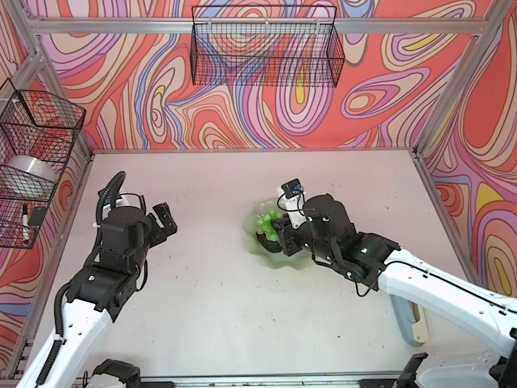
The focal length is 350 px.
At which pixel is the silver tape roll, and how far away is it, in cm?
(41, 173), 74.7 cm
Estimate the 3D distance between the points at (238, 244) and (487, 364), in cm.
61.0
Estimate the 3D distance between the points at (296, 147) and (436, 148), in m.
0.477
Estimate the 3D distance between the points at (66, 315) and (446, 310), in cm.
52.9
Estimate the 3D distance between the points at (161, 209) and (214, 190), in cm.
45.0
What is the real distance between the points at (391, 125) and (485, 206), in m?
0.397
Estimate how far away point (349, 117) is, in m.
1.194
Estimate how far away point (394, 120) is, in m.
1.200
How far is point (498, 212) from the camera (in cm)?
93.4
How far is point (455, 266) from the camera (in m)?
0.978
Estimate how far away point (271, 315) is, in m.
0.873
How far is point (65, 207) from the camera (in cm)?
113.5
